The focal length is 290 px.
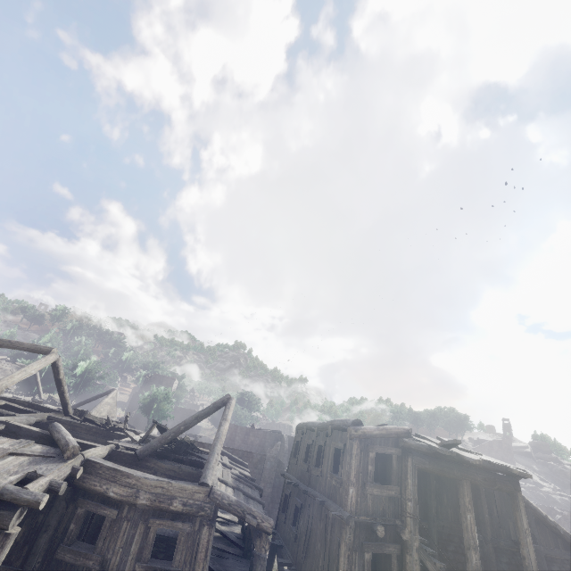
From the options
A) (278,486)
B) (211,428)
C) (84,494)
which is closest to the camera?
(84,494)

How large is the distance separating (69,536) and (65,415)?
1037 centimetres

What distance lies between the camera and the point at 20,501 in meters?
7.21

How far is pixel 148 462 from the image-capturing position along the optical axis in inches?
470

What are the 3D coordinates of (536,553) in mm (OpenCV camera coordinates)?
(10543, 11254, 11984)

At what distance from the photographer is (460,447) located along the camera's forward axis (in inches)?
488

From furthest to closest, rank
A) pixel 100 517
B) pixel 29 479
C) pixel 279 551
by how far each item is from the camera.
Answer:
pixel 279 551
pixel 100 517
pixel 29 479

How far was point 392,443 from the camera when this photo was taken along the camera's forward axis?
35.8ft

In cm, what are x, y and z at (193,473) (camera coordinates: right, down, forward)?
(-390, 792, 1205)

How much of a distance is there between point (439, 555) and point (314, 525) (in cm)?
501

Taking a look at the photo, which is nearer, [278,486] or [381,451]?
[381,451]

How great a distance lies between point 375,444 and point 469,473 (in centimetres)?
371

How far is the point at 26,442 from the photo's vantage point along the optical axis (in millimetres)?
9383

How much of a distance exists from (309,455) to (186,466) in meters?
6.13

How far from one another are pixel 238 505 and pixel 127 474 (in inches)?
155

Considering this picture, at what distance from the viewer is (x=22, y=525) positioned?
870cm

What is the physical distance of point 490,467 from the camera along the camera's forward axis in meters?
10.9

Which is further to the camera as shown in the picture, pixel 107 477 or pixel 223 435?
pixel 223 435

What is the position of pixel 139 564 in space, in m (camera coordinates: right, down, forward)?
(-4.45, 8.51, 8.71)

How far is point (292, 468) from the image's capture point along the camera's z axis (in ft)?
55.6

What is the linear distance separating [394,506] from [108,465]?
10.0m

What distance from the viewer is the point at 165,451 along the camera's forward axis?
13359mm

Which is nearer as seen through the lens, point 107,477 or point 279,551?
point 107,477
